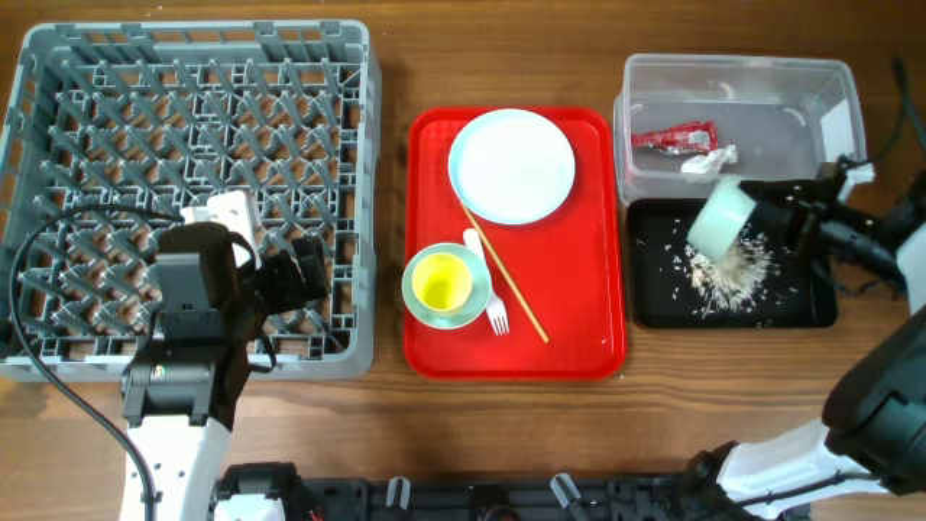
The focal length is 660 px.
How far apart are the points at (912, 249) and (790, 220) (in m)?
0.144
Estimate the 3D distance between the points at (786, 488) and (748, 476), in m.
0.041
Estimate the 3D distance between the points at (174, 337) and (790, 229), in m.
0.647
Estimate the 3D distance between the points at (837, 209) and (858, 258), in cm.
5.9
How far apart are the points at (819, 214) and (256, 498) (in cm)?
65.7
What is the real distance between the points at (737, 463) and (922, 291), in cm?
23.7
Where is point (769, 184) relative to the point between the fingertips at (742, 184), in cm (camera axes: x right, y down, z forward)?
2.5, 0.2, -1.4
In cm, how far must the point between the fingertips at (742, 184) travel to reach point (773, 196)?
3.7
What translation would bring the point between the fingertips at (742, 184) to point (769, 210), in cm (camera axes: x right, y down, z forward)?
1.5, 3.4, -3.5
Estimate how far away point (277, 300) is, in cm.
67.4
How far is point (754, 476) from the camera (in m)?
0.621
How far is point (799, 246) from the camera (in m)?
0.759
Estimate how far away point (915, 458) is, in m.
0.460
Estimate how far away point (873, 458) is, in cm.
48.2
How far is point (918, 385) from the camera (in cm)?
45.5
